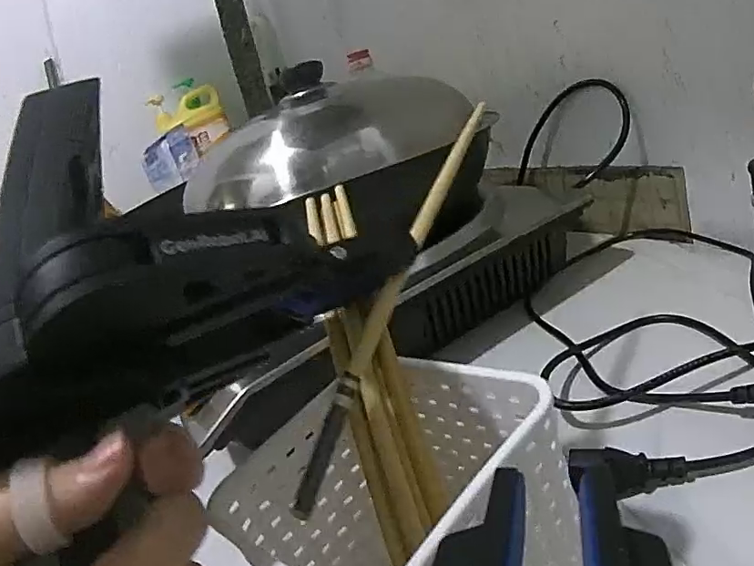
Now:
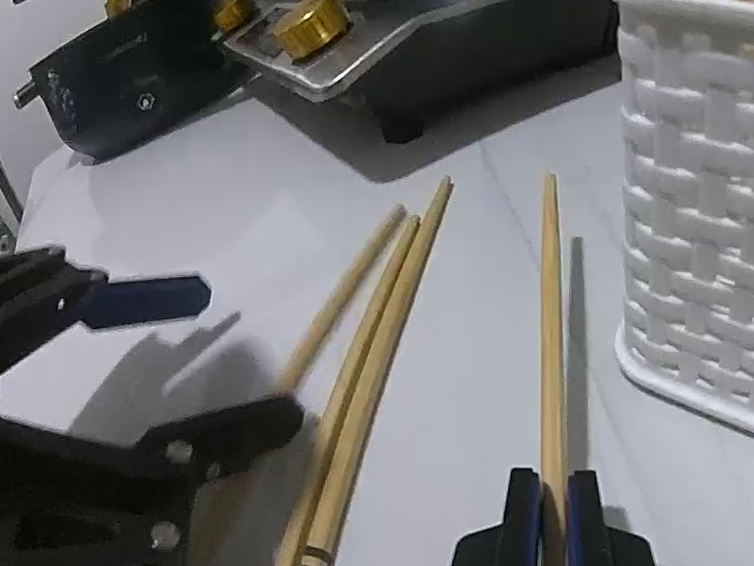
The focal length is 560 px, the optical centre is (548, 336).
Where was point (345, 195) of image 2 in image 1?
hidden
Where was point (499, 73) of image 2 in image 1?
hidden
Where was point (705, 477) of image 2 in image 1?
out of view
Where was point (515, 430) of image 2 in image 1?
out of view
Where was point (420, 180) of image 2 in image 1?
hidden
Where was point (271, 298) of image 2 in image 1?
out of view
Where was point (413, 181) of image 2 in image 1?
hidden
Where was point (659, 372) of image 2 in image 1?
out of view
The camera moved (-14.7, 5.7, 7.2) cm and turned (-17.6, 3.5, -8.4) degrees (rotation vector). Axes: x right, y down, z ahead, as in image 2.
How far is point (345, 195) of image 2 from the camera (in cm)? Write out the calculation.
In image 1: hidden, so can't triangulate
Depth ≈ 27.0 cm
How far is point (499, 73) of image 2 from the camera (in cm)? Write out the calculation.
In image 1: hidden, so can't triangulate
Depth ≈ 31.2 cm
